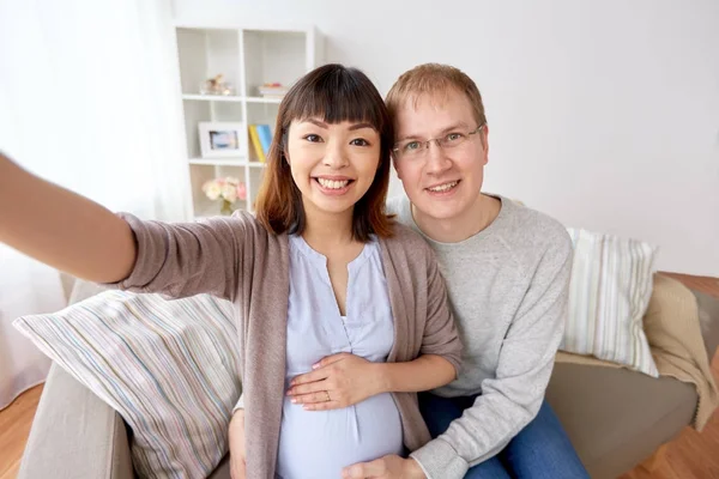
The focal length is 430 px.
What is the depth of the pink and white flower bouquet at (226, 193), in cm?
260.5
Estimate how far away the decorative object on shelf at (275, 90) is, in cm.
251.4
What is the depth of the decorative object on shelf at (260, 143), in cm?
260.1
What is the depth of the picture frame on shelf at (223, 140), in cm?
266.6
